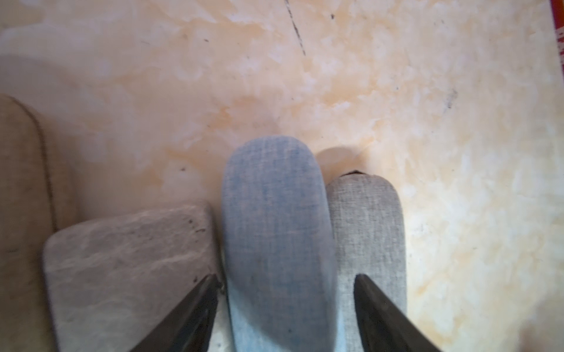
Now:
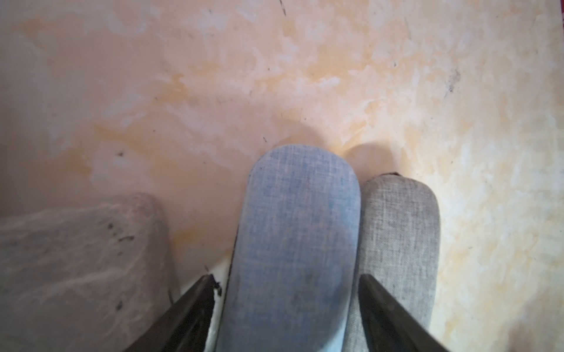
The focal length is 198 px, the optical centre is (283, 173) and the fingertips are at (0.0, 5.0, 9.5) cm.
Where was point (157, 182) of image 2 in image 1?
[209, 189]
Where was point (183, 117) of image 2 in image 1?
[228, 139]
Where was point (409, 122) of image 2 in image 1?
[412, 136]
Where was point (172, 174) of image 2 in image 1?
[221, 184]
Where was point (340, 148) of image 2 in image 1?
[352, 160]
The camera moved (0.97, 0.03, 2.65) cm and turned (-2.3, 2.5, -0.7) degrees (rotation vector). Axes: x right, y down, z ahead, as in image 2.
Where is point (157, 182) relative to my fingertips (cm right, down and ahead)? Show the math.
In image 1: (209, 189)
Lens distortion: small
Without the rotation = (209, 189) rotated by (2.3, -2.5, 0.7) degrees = (199, 180)
Disparity in x = 199 - 157 = 42 px
Pixels from centre = 199 - 283 = -84 px
Depth = (focal length × move right - pixels from centre × move ahead) / disparity = (198 × 0.97 - (-84) × 2.65) / 42 = (192.06 - (-222.6)) / 42 = 414.66 / 42 = 9.9 cm
Right of the camera = (x - centre x) × depth / focal length = (157 - 283) × 9.9 / 198 = -6.3 cm
Down from the camera = (y - centre y) × depth / focal length = (182 - 173) × 9.9 / 198 = 0.5 cm
From the fingertips = (right, down, depth) - fingertips = (-6.3, 0.5, 9.9) - (0.0, 5.0, 9.5) = (-6.3, -4.5, 0.4) cm
Is that point where the fingertips would close? no
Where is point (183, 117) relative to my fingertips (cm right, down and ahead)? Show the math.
In image 1: (228, 139)
Lens distortion: small
Without the rotation = (228, 139) rotated by (2.3, -2.5, 0.7) degrees = (219, 130)
Disparity in x = 219 - 183 = 36 px
Pixels from centre = 219 - 283 = -64 px
Depth = (focal length × move right - pixels from centre × move ahead) / disparity = (198 × 0.97 - (-64) × 2.65) / 36 = (192.06 - (-169.6)) / 36 = 361.66 / 36 = 10.0 cm
Right of the camera ≈ -5.1 cm
Down from the camera ≈ -2.7 cm
From the fingertips = (right, down, depth) - fingertips = (-5.1, -2.7, 10.0) - (0.0, 5.0, 9.5) = (-5.1, -7.7, 0.5) cm
Is that point where the fingertips would close? no
